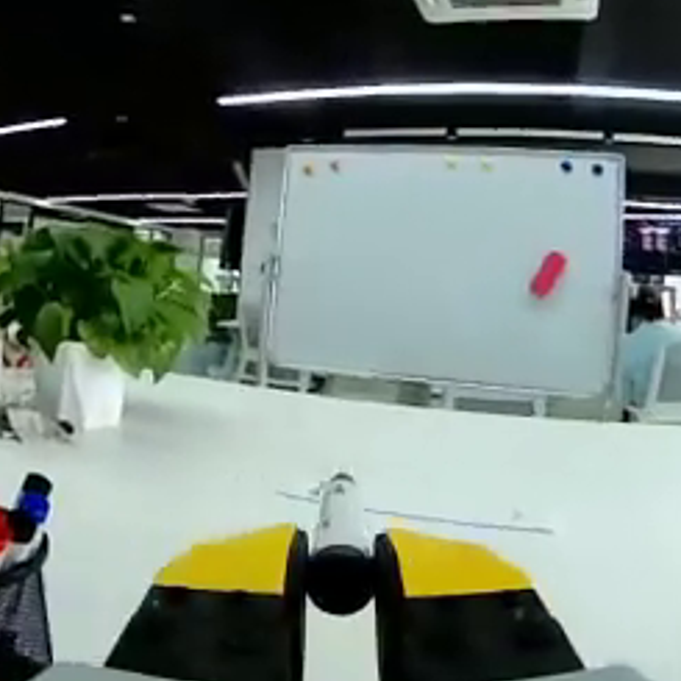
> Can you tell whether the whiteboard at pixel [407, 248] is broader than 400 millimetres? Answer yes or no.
Yes
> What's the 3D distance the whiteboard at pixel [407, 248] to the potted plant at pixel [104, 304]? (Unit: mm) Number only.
890
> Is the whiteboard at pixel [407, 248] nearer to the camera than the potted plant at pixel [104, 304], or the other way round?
potted plant
